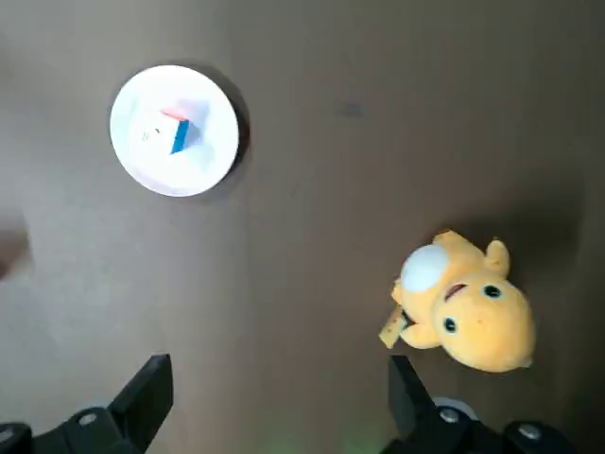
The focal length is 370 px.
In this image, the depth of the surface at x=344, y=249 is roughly 59.3 centimetres.
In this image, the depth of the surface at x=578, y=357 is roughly 65.0 centimetres.
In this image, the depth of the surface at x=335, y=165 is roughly 56.0 centimetres.
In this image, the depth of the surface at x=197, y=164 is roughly 54.7 centimetres.
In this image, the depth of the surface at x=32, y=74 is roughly 52.1 centimetres.
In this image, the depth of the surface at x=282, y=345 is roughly 63.4 centimetres.
